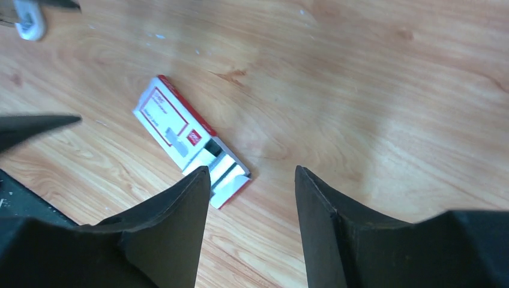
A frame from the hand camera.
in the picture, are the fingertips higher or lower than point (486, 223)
higher
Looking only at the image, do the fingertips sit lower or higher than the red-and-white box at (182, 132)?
lower
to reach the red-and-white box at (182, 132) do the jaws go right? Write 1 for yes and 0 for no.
0
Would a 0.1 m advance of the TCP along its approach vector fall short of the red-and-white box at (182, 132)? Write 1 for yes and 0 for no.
0
